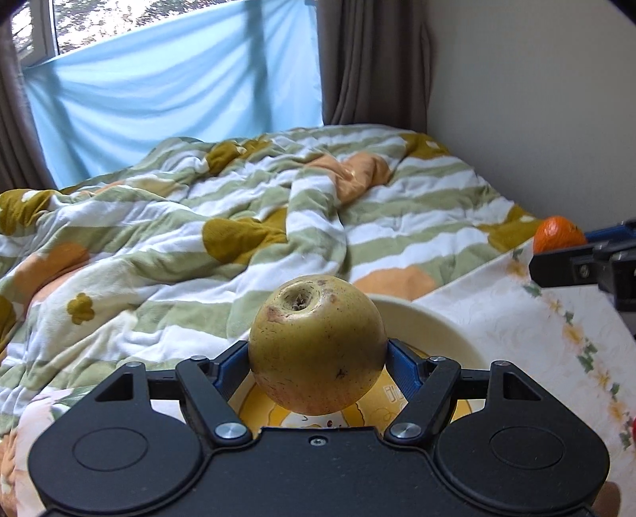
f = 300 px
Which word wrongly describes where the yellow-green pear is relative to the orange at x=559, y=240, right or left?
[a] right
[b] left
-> a
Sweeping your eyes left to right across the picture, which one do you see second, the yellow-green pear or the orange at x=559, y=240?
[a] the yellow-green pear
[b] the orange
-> b
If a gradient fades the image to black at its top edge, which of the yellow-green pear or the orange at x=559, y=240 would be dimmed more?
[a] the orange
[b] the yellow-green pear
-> a
